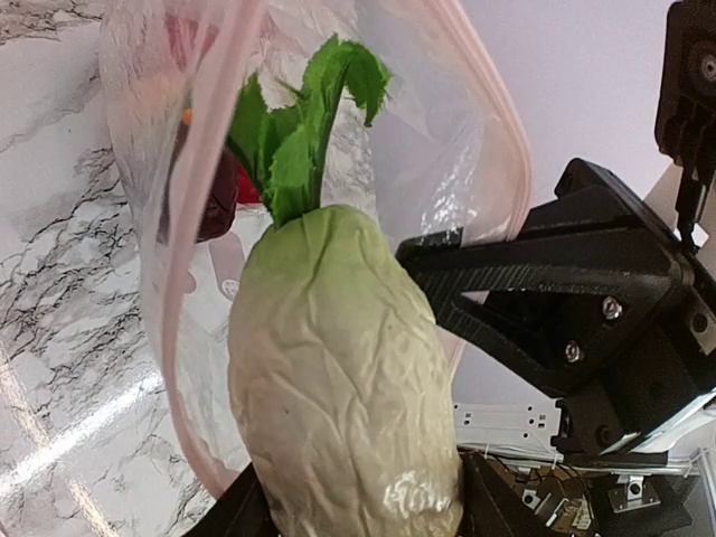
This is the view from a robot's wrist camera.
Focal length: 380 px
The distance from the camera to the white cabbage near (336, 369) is 6.6 cm.
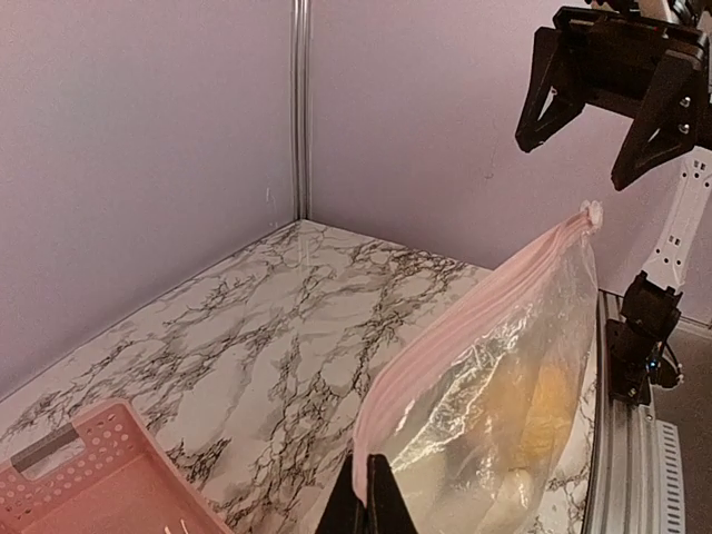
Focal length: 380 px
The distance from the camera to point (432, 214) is 78.8 cm.
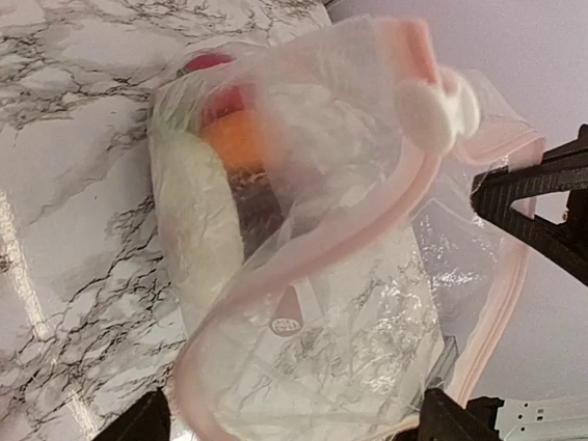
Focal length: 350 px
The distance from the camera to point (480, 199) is 13.6 cm.
